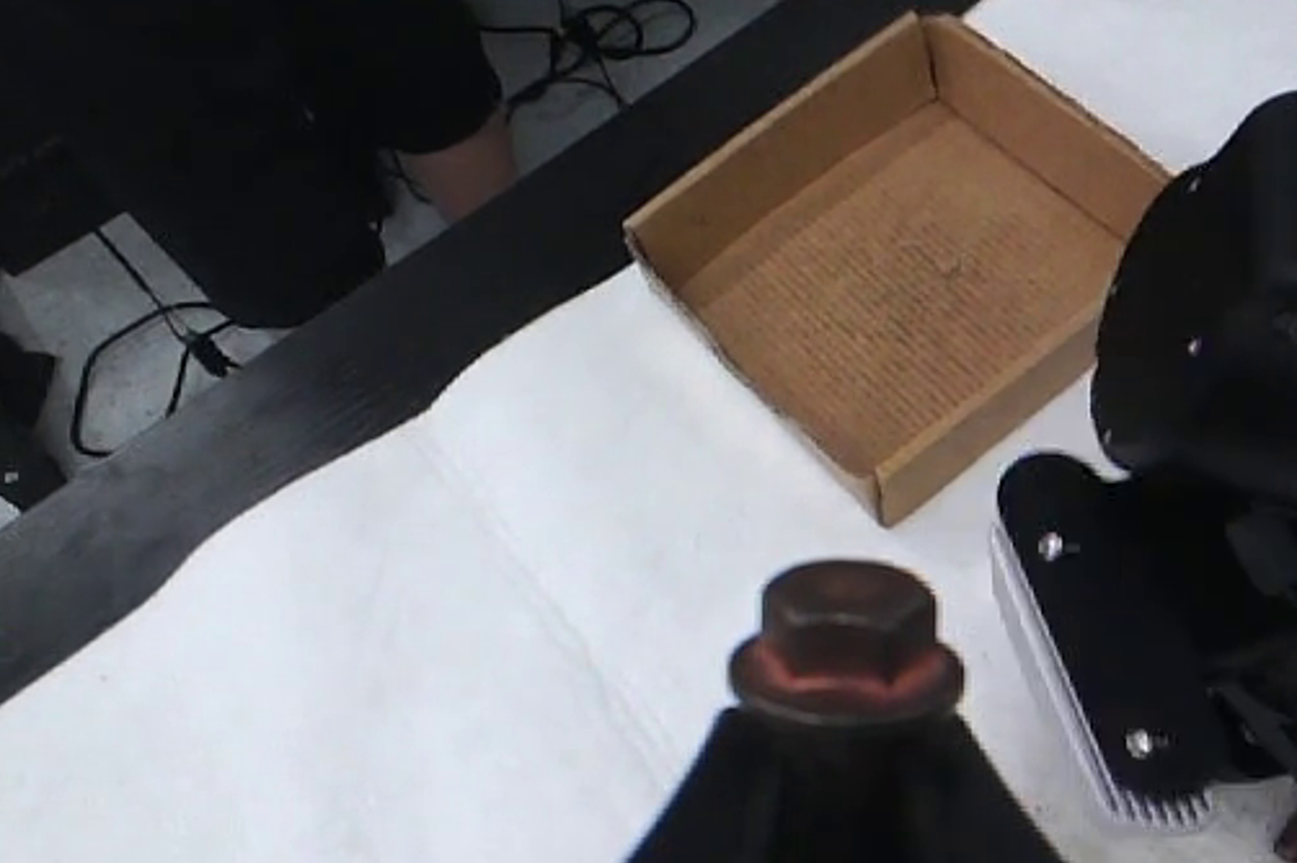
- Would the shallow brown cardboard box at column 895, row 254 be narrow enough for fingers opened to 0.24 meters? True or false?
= true
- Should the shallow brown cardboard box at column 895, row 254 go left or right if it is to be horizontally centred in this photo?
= left
